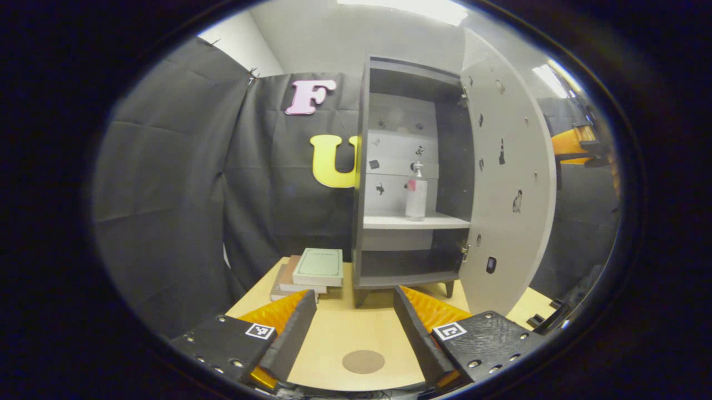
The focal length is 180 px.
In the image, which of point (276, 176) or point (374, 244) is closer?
point (374, 244)

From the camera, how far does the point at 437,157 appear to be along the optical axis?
76.4cm

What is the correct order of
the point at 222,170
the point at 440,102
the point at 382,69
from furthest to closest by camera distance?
the point at 222,170
the point at 440,102
the point at 382,69

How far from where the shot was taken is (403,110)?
2.436 ft

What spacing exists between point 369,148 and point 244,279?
1.142m

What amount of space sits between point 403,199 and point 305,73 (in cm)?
122.7

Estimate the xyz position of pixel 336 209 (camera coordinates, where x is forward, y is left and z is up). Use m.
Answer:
(0.925, 0.092, -0.041)

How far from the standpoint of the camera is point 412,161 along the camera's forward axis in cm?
76.2

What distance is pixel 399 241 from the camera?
76.5 cm

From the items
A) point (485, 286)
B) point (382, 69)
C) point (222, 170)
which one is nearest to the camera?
point (485, 286)

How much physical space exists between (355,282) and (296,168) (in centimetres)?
72.1

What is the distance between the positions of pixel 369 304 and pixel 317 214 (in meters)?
0.565

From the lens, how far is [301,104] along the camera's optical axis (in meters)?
0.924

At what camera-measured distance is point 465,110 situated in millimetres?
479

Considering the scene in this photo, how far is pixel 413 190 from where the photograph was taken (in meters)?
0.538

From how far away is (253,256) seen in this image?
88.3cm

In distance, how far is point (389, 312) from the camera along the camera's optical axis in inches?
19.47

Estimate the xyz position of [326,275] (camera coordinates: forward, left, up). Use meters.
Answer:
(0.565, 0.098, -0.289)

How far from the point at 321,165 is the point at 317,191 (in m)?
0.160

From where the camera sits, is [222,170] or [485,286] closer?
[485,286]

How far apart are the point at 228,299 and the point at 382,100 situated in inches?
60.12

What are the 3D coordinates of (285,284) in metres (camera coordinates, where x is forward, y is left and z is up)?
(0.538, 0.247, -0.333)

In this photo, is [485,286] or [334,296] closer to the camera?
[485,286]
